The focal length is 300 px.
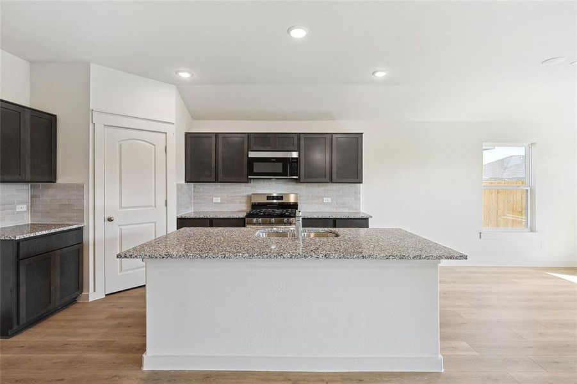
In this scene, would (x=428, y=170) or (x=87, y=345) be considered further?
(x=428, y=170)

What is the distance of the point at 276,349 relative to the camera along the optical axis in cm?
210

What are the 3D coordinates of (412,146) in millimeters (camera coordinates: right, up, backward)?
(2059, 748, -4910)

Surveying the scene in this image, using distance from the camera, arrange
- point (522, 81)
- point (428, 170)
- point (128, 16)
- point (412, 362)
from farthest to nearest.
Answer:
point (428, 170)
point (522, 81)
point (128, 16)
point (412, 362)

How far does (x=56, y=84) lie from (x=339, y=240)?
3.55 metres

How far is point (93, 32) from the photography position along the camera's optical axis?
2.69 m

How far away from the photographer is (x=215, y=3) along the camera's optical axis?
7.43 feet

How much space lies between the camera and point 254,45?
2883mm

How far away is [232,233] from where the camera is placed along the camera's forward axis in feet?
8.43

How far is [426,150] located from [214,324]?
169 inches

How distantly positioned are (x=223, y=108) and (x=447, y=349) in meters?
4.11

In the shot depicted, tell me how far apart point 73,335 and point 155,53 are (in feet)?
9.10

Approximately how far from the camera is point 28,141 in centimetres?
297

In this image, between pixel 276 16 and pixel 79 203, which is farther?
pixel 79 203

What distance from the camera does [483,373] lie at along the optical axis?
2.07 metres

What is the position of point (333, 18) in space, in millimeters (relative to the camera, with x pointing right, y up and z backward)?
(373, 1427, -2432)

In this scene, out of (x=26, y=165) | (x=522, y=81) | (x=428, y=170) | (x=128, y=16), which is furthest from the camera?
(x=428, y=170)

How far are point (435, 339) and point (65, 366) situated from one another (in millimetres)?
2654

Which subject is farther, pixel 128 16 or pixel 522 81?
pixel 522 81

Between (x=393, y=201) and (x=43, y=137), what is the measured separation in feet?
15.7

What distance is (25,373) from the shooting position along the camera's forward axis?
6.79 ft

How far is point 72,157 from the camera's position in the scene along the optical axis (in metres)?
3.34

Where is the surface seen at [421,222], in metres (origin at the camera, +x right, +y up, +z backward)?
(2.22, -0.51, -4.95)
